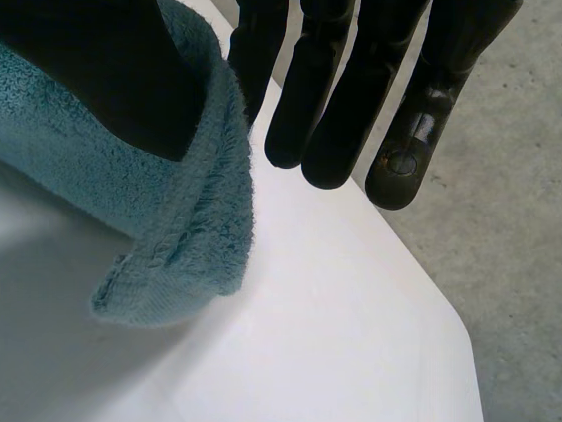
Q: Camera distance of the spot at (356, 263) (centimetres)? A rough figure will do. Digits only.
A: 45
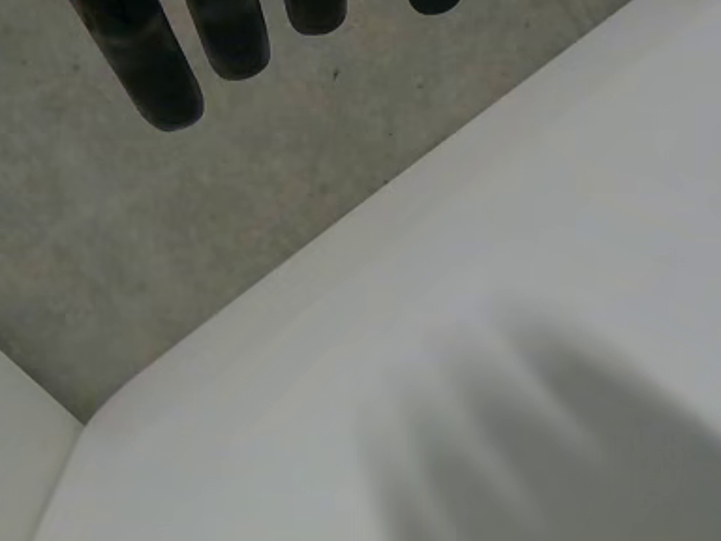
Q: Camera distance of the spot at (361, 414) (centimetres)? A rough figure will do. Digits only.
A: 34
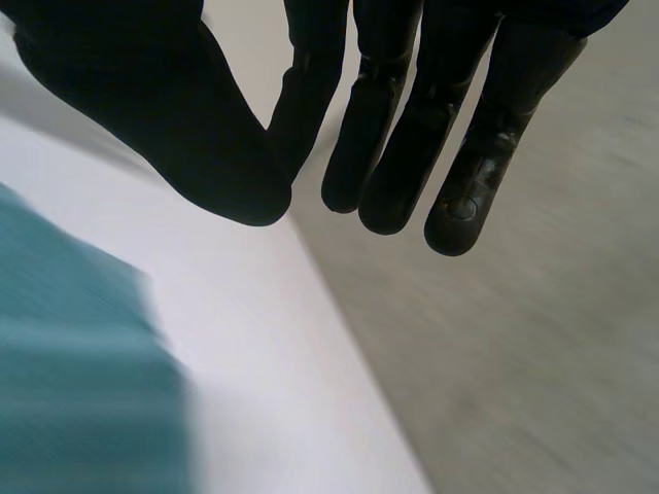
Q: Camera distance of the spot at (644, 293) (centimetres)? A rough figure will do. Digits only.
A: 51
